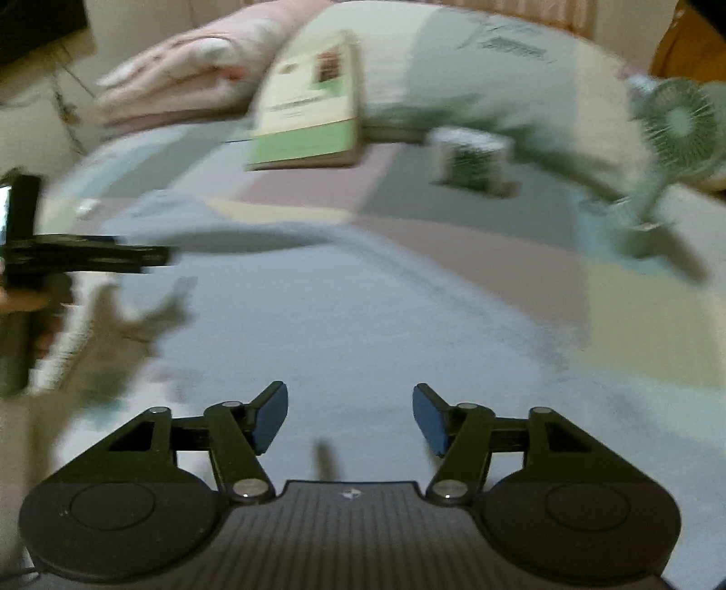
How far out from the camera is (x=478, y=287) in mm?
263

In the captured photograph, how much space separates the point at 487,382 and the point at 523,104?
1.195ft

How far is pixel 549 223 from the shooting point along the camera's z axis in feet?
1.006

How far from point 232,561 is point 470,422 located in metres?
0.071

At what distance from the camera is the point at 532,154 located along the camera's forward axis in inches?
14.38

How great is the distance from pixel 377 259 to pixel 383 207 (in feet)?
0.283

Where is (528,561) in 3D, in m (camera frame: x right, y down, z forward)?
(0.026, 0.037, 0.035)

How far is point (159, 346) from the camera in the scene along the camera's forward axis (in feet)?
0.880

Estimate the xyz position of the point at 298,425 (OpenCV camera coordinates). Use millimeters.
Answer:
(-36, 73, 211)

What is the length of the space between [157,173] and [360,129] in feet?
1.309

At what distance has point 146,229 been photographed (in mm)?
397

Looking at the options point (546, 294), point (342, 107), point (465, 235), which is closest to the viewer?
point (546, 294)

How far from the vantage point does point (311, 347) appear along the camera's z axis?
9.76 inches

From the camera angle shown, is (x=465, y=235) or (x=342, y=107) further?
(x=342, y=107)

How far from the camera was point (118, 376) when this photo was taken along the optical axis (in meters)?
0.252

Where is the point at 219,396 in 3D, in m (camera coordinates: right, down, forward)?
(-0.099, 0.062, 0.231)

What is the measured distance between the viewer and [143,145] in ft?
2.345

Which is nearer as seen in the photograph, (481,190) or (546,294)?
(546,294)

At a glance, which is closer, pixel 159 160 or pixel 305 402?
pixel 305 402

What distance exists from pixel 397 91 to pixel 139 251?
396mm

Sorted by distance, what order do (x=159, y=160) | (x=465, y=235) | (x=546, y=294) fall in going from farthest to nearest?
1. (x=159, y=160)
2. (x=465, y=235)
3. (x=546, y=294)

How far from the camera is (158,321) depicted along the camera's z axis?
0.287 metres

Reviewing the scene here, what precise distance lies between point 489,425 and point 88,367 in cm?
35.2
